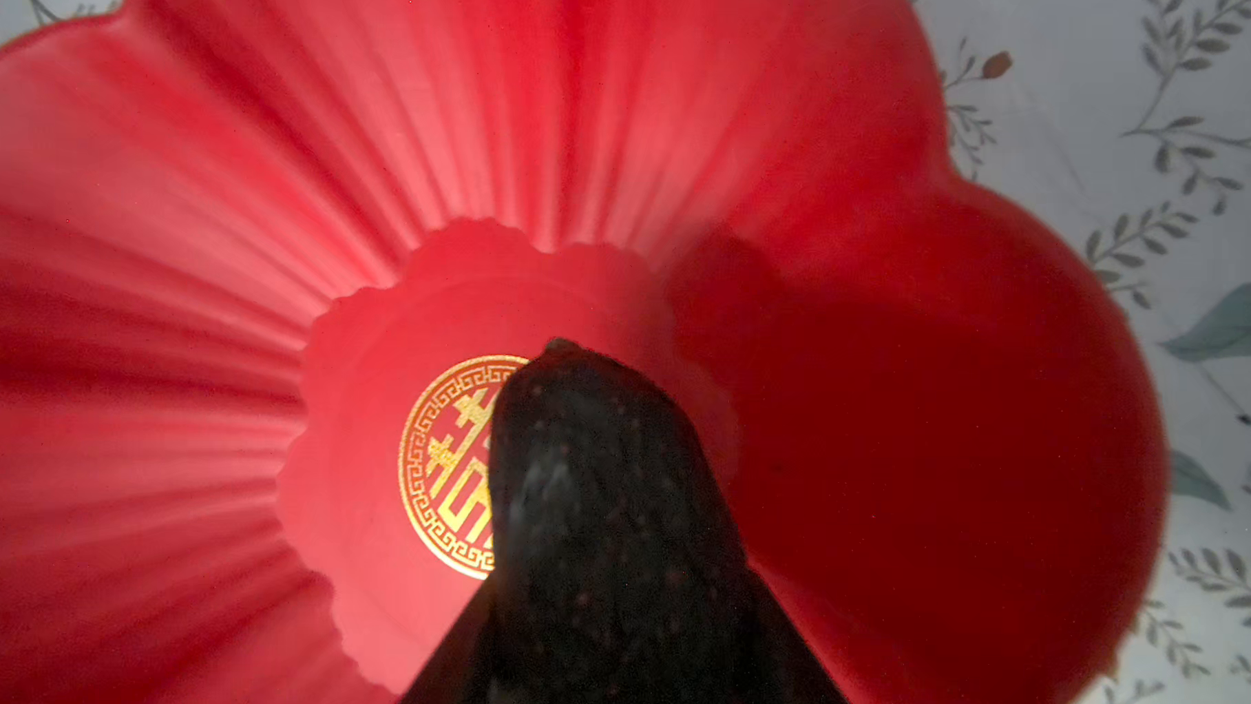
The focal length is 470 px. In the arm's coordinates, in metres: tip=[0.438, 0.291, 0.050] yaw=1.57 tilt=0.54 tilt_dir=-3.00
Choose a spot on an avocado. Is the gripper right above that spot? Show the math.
Avocado: pixel (603, 501)
Where the gripper would land: (621, 595)
Error right in the image ≈ 0.000 m
Error up in the image ≈ 0.026 m
Image right, in the arm's axes = (cos(yaw), sin(yaw)) = (cos(1.57), sin(1.57)) = (0.001, 1.000)
Image up, in the arm's axes = (-sin(yaw), cos(yaw)) = (-1.000, 0.001)
Move = error right · image right + error up · image up = 0.000 · (0.001, 1.000) + 0.026 · (-1.000, 0.001) = (-0.026, 0.000) m
Target = tip + move = (0.438, 0.291) + (-0.026, 0.000) = (0.412, 0.291) m
Length of the move = √((-0.026)² + 0.000²) = 0.026 m
Lined up (within 0.02 m)? 0.026 ≥ 0.02, so no
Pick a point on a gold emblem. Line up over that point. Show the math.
Gold emblem: pixel (448, 463)
Where the gripper would land: (621, 595)
Error right in the image ≈ -0.053 m
Error up in the image ≈ 0.017 m
Image right, in the arm's axes = (cos(yaw), sin(yaw)) = (cos(1.57), sin(1.57)) = (0.001, 1.000)
Image up, in the arm's axes = (-sin(yaw), cos(yaw)) = (-1.000, 0.001)
Move = error right · image right + error up · image up = -0.053 · (0.001, 1.000) + 0.017 · (-1.000, 0.001) = (-0.017, -0.053) m
Target = tip + move = (0.438, 0.291) + (-0.017, -0.053) = (0.421, 0.238) m
Length of the move = √((-0.017)² + (-0.053)²) = 0.056 m
Lined up already (within 0.02 m)? 0.056 ≥ 0.02, so no
